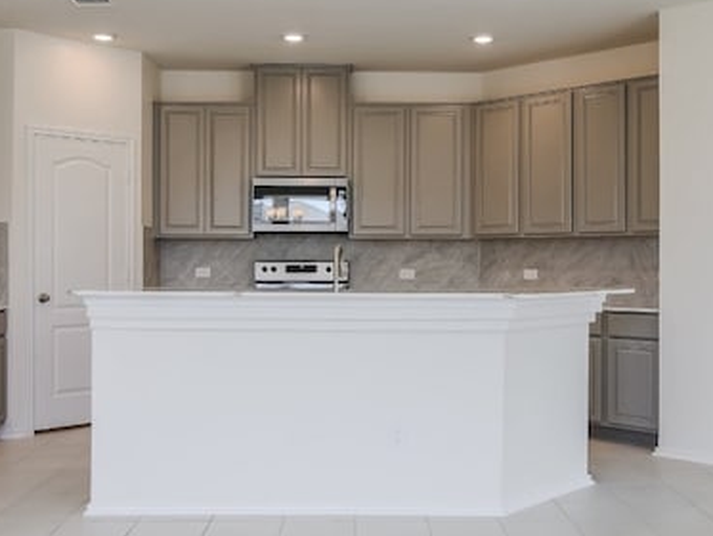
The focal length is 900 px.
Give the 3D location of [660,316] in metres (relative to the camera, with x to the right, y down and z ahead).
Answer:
(1.80, 0.29, 5.33)

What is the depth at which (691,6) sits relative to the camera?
5.17 m

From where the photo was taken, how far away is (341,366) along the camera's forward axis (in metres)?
4.00

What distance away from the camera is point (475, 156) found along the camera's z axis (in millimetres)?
6742

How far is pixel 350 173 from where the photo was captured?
6.75 m

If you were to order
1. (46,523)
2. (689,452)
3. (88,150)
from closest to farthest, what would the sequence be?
1. (46,523)
2. (689,452)
3. (88,150)

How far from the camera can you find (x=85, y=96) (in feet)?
20.2

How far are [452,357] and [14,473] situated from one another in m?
2.49

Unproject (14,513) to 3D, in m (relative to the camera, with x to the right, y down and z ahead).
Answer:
(-1.53, 1.10, 4.04)

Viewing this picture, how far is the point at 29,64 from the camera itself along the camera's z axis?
5846 millimetres

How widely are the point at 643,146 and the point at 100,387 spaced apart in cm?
373

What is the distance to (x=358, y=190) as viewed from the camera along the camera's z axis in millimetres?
6755

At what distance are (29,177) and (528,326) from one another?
3498mm

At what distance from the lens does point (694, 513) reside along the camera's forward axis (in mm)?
4054

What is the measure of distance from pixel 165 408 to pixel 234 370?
0.35 metres

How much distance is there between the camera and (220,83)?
7029 millimetres

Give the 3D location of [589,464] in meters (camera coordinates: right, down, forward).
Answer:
(1.31, 1.10, 5.06)

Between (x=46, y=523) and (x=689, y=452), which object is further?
(x=689, y=452)

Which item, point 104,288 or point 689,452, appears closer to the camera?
point 689,452

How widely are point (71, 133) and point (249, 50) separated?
1.36 meters

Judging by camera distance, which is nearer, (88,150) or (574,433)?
(574,433)

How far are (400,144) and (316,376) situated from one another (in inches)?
124

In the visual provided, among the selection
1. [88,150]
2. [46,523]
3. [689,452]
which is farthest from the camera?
[88,150]
